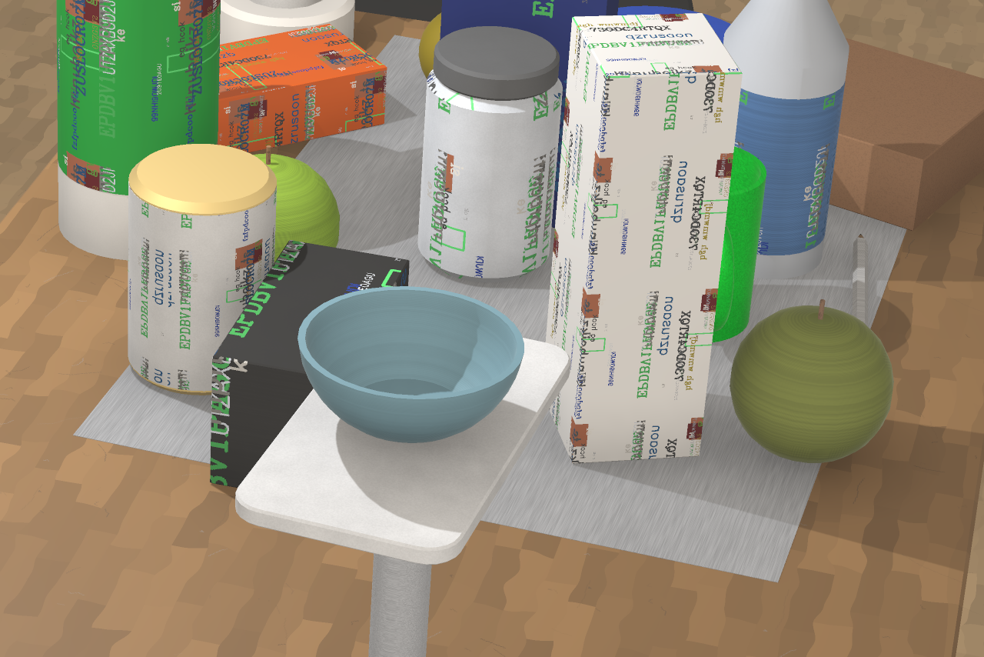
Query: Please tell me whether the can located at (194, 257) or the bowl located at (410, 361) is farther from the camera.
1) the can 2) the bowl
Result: 1
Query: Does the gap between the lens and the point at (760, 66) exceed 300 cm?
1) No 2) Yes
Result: 1
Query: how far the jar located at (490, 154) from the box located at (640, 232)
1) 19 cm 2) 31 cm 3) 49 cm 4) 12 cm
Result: 1
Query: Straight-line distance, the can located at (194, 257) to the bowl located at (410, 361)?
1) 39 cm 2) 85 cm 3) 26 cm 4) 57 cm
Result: 3
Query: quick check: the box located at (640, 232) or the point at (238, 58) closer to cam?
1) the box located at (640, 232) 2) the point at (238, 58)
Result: 1
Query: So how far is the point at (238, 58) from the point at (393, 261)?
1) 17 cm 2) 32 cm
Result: 2
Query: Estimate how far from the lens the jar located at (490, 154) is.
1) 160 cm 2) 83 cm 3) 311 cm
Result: 1
